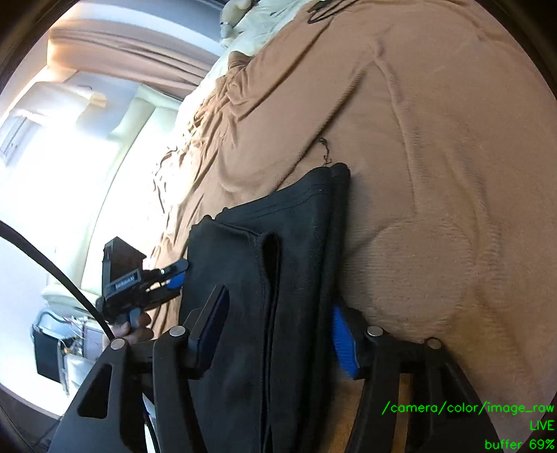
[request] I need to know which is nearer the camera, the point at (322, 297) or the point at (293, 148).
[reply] That's the point at (322, 297).
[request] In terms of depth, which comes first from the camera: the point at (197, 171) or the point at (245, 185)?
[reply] The point at (245, 185) is closer to the camera.
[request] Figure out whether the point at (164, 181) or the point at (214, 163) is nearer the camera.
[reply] That's the point at (214, 163).
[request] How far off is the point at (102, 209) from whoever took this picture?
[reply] The point at (102, 209) sits about 44.2 in away.
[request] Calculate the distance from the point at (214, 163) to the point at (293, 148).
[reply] I get 9.6 in.
